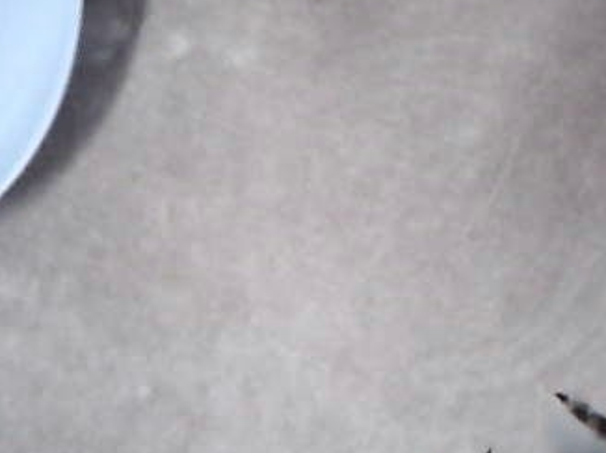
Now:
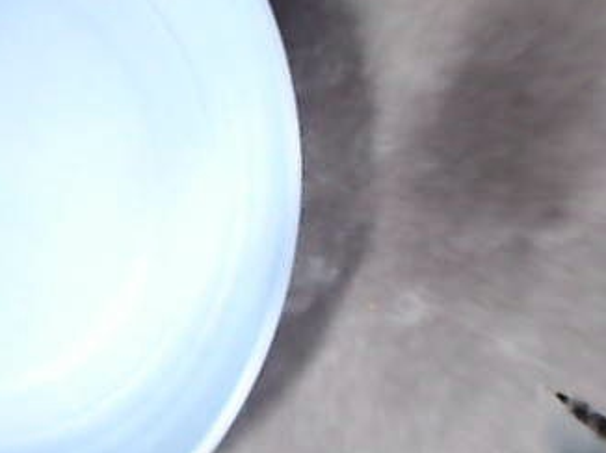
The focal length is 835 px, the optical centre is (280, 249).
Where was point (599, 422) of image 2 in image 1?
on the gripper
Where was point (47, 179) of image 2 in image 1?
out of view
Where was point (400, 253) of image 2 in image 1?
[167, 7]
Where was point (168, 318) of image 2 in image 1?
[22, 75]
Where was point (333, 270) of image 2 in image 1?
[127, 26]
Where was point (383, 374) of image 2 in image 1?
[164, 91]
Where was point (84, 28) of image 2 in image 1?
out of view
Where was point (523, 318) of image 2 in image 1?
[245, 38]
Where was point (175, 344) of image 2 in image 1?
[27, 91]
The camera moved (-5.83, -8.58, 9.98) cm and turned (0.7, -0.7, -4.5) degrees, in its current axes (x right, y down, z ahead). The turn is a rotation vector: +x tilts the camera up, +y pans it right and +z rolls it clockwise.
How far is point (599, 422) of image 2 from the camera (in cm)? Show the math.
Match in image 1: it moves with the camera, so can't triangulate
Estimated depth ≈ 12.1 cm
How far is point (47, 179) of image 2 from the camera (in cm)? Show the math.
Match in image 1: out of view, so can't triangulate
Estimated depth ≈ 22.4 cm
